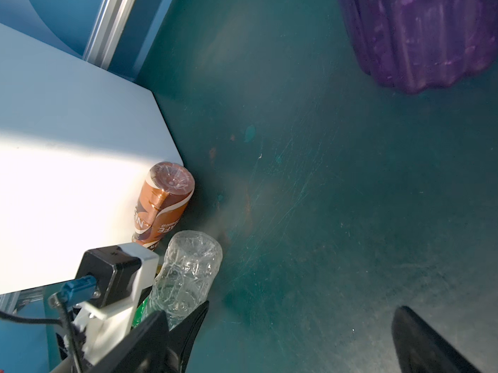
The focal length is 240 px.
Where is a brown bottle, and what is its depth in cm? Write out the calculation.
Location: (166, 192)
Endpoints: (140, 195), (181, 215)
Size in the image = √((181 - 140)² + (215 - 195)²) = 46 px
Actual size ≈ 5.4 cm
Depth = focal length · actual size / size in the image = 240 · 5.4 / 46 = 28.2 cm
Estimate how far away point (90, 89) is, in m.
0.319
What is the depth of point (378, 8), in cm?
11.5
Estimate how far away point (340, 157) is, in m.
0.213
